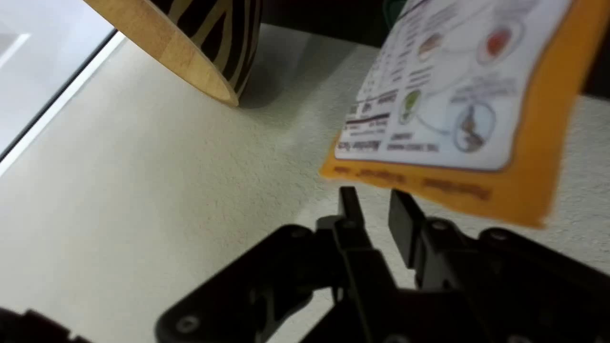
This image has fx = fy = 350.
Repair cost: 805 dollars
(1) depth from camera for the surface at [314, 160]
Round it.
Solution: 39 cm.
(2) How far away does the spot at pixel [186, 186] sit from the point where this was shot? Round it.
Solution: 47 cm.
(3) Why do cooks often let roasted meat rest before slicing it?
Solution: Resting helps the meat keep more of its juices when it is cut.
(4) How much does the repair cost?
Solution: The repair costs 805 dollars.
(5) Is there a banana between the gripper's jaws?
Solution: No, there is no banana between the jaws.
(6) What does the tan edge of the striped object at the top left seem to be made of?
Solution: It seems to be made of wood or something similar, such as bamboo.
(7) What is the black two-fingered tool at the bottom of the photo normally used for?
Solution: It is normally used for grasping and picking up objects.
